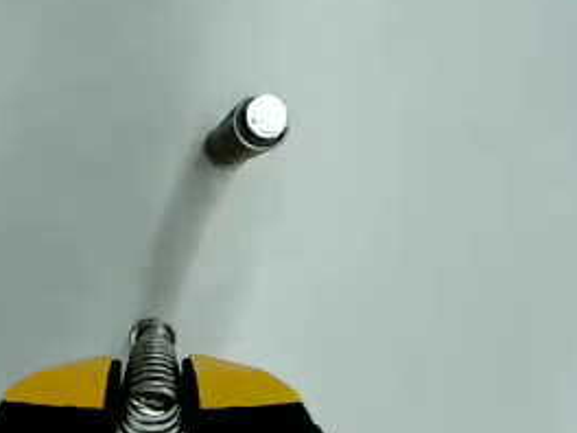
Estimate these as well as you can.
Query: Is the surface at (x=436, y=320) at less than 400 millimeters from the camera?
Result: yep
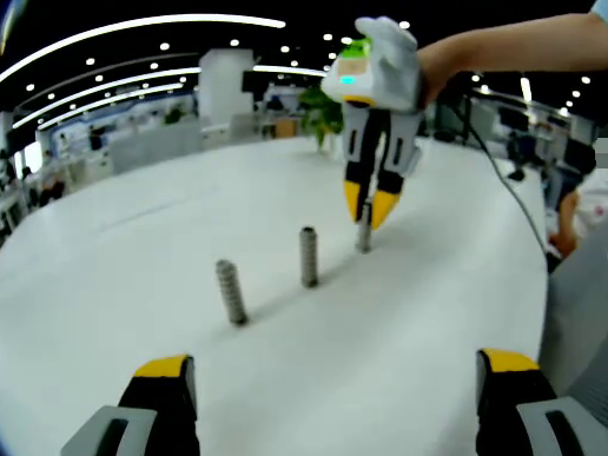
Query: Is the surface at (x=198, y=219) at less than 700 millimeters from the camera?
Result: yep
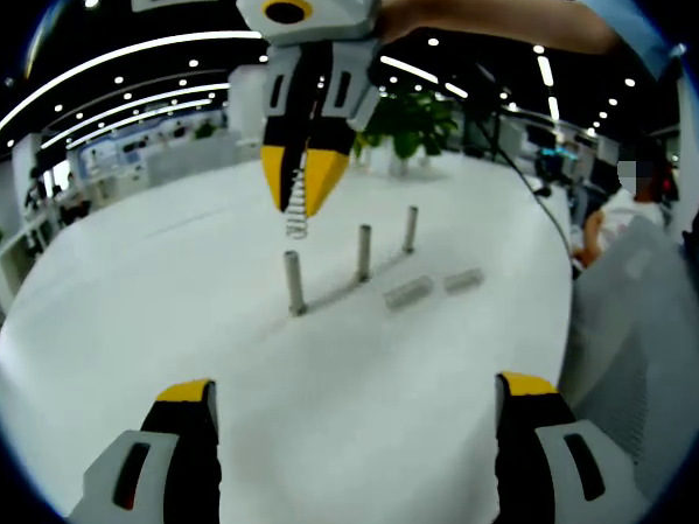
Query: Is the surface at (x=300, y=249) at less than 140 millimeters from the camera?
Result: nope
